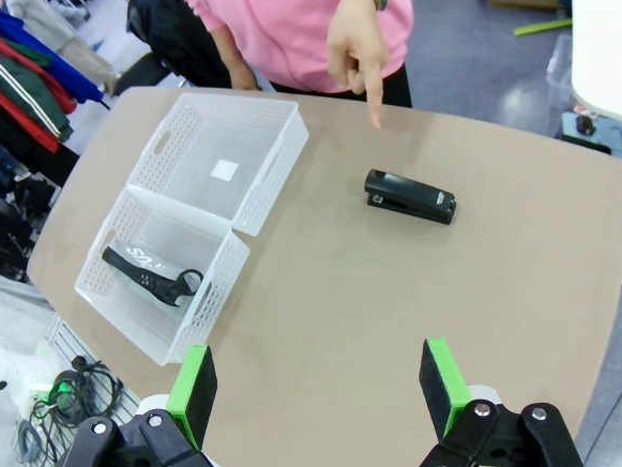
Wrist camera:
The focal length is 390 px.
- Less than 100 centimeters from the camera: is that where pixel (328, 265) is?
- Yes
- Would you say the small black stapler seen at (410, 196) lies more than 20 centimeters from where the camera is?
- Yes
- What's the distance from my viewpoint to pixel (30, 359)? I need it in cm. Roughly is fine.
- 79 centimeters
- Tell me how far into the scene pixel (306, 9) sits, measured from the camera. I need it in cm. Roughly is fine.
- 56 centimeters
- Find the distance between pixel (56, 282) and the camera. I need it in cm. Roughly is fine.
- 77 centimeters
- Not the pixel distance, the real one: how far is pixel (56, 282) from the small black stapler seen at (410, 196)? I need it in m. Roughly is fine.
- 0.80 meters
